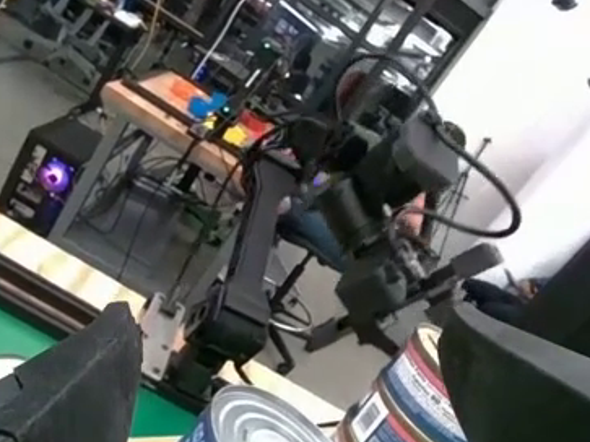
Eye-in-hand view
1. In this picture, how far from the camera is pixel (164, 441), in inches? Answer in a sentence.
Seen from the camera, pixel (164, 441) lies at a depth of 14 in.
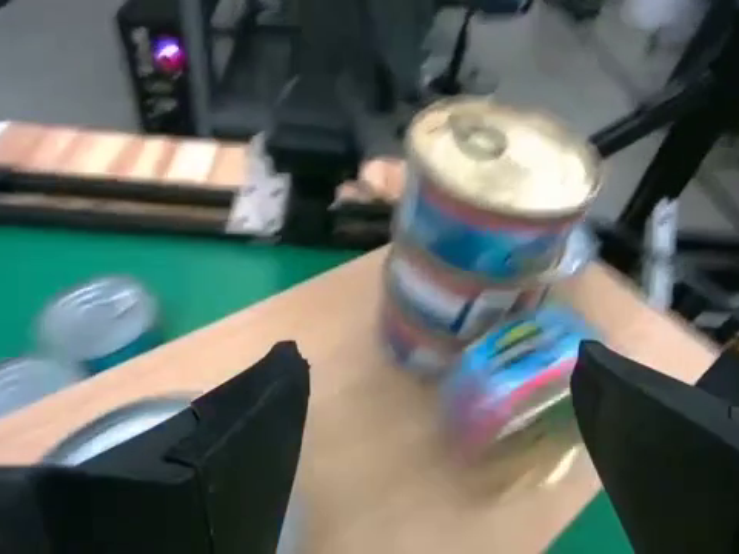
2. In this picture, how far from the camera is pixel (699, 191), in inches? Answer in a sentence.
Seen from the camera, pixel (699, 191) lies at a depth of 92 in.
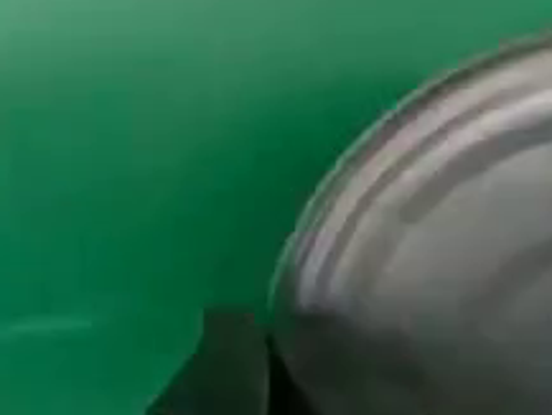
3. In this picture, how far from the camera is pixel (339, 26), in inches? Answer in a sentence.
Seen from the camera, pixel (339, 26) lies at a depth of 4 in.
